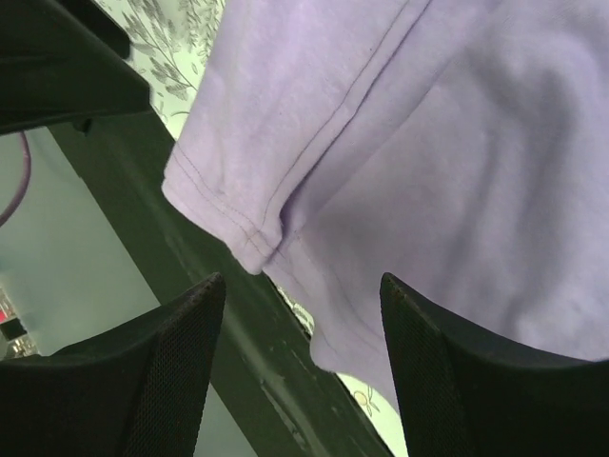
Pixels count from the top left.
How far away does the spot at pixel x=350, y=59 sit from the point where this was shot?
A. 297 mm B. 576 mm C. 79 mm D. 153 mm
D
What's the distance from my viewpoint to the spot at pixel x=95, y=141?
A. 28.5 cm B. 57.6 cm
A
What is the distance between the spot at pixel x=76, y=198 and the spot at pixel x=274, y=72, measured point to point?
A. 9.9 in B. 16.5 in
A
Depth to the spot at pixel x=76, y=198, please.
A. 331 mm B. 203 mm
A
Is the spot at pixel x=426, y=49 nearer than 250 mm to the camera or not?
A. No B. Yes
B
